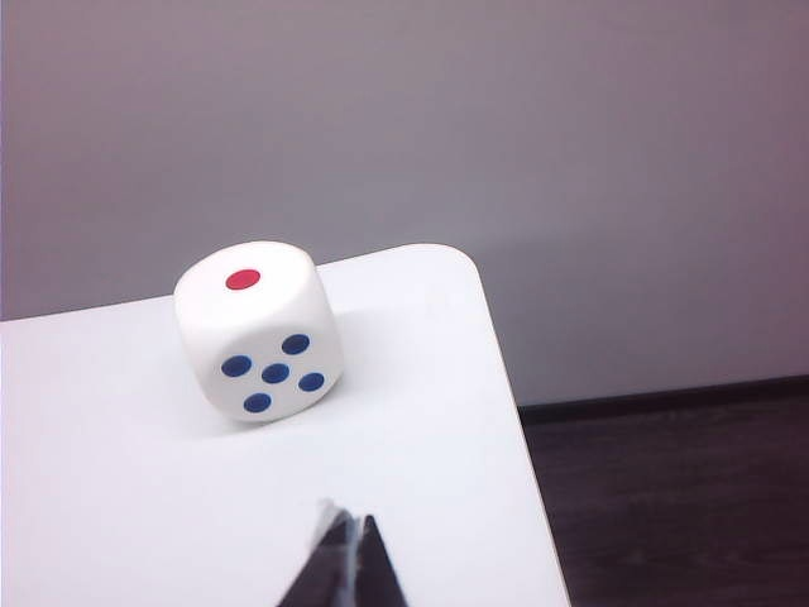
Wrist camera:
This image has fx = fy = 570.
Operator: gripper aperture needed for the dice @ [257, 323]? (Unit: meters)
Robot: 0.082 m
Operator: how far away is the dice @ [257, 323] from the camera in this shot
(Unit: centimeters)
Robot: 31.0 cm
